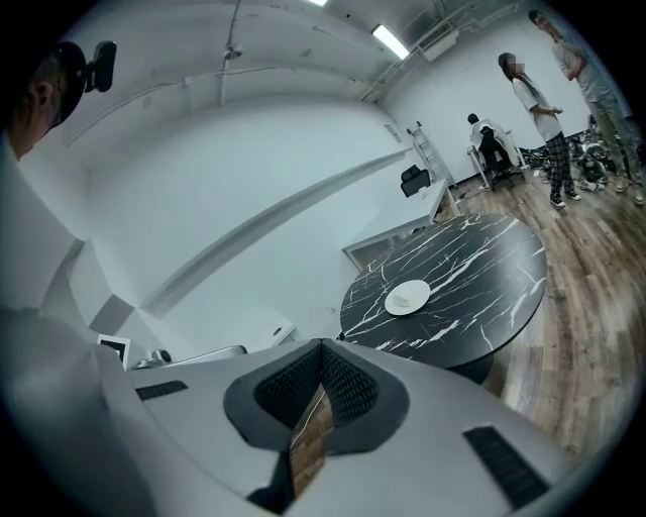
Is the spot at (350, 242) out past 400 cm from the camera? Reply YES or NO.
NO
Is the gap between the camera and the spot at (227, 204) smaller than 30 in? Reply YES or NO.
NO
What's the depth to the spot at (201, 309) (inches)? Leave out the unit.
39.9
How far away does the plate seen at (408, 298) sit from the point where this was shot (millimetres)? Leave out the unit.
442
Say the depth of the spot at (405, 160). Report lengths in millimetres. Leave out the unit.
2819
